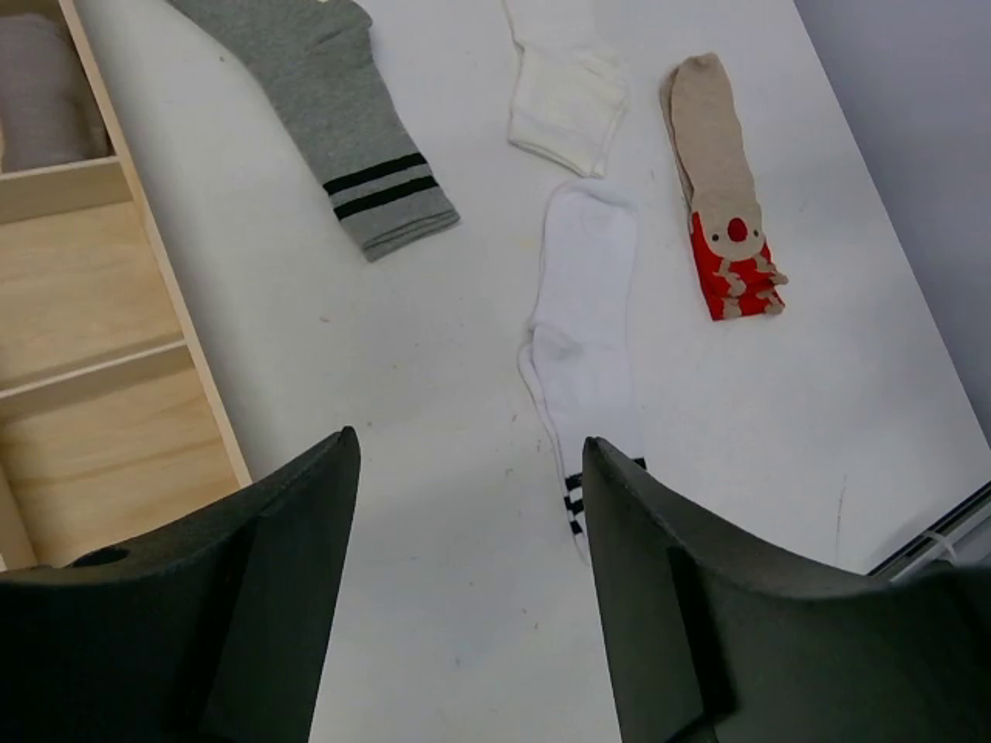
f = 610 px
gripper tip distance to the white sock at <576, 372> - 32 centimetres
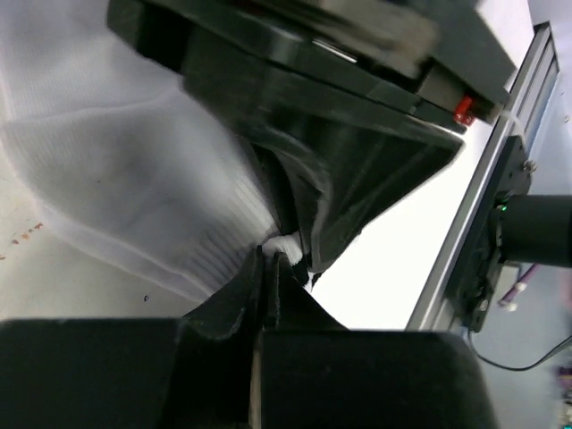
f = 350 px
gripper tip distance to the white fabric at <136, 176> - 6 centimetres
